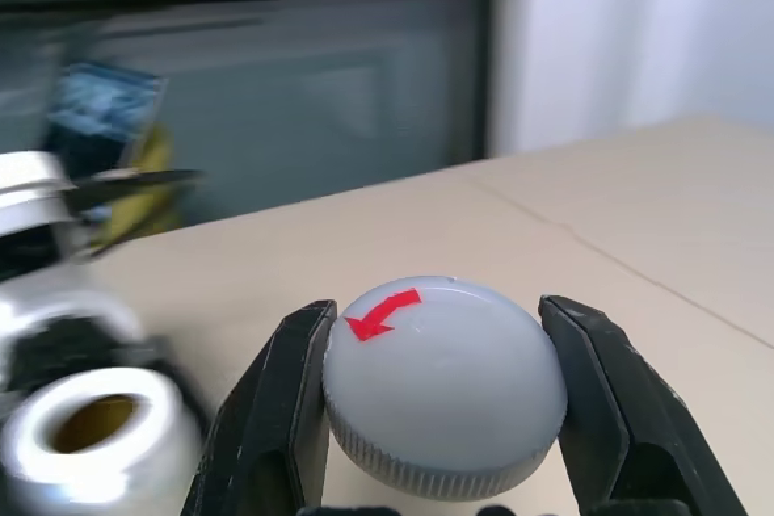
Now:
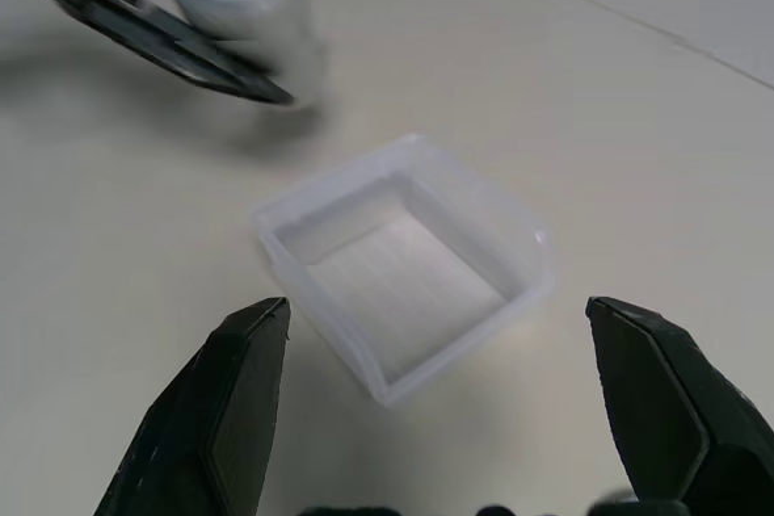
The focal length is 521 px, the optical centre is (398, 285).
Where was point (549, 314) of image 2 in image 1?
out of view
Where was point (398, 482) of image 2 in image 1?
out of view
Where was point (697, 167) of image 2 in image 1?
out of view
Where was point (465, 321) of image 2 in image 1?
out of view
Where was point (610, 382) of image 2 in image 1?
on the gripper
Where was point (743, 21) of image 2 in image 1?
out of view
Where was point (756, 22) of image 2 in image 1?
out of view
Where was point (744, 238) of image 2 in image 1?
out of view
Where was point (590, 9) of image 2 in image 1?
[750, 335]
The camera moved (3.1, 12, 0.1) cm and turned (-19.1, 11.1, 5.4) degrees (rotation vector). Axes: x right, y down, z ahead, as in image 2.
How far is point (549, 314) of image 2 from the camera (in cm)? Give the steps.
Same point in image 1: out of view, so can't triangulate
Estimated depth: about 26.2 cm
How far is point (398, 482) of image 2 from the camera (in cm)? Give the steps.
Same point in image 1: out of view, so can't triangulate
Estimated depth: about 20.9 cm
